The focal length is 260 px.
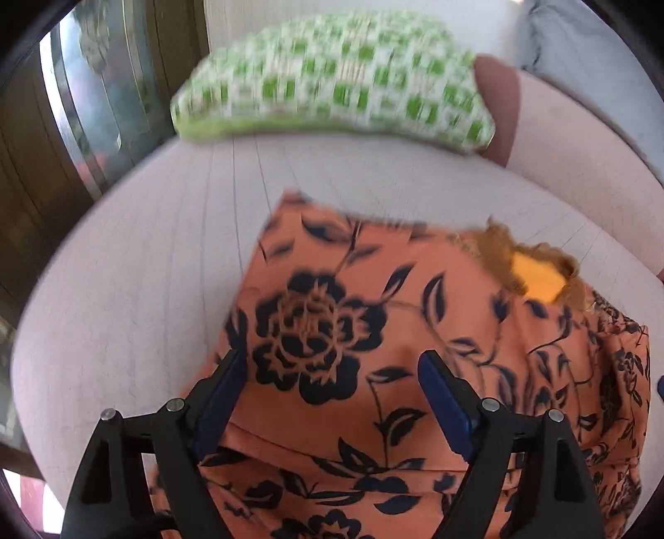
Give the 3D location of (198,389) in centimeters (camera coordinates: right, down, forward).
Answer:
(-4.9, 3.8, 7.9)

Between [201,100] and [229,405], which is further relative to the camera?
[201,100]

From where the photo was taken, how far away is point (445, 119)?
0.273 metres

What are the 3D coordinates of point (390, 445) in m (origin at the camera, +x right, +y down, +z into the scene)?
(0.030, 0.082, 0.109)

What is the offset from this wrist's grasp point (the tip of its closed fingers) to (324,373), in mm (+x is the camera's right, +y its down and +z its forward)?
(-3, 13, 3)

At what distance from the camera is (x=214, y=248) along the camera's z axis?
21.2 centimetres

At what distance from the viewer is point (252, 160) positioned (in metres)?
0.304

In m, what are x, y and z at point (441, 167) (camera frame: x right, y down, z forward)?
(0.156, -0.166, 0.309)

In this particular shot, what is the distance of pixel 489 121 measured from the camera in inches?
10.98

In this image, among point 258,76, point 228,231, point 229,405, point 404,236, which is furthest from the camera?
point 258,76

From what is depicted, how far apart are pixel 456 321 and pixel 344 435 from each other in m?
0.093

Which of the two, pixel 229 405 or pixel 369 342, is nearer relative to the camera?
pixel 229 405

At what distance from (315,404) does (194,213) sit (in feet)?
0.765

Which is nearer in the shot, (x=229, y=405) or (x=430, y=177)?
(x=229, y=405)

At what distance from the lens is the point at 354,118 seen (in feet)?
0.974

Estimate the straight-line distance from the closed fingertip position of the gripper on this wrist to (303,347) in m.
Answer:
0.017

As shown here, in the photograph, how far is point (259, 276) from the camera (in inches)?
6.20

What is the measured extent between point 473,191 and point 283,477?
35.6 centimetres

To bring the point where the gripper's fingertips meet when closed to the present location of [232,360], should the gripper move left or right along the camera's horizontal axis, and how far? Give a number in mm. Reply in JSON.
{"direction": "left", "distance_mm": 43}

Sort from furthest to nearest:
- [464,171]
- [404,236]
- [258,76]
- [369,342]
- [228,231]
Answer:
[464,171] > [258,76] > [228,231] > [404,236] > [369,342]

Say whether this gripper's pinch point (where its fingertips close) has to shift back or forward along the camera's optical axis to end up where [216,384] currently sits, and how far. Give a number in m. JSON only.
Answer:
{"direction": "back", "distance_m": 0.047}

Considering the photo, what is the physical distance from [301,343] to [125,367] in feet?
0.479

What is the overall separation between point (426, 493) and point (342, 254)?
0.157 metres

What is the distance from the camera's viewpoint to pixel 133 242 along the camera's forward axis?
21.9 cm

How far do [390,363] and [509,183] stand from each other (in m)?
0.375

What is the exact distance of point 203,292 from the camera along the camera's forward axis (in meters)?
0.184

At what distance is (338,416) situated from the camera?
0.390 feet
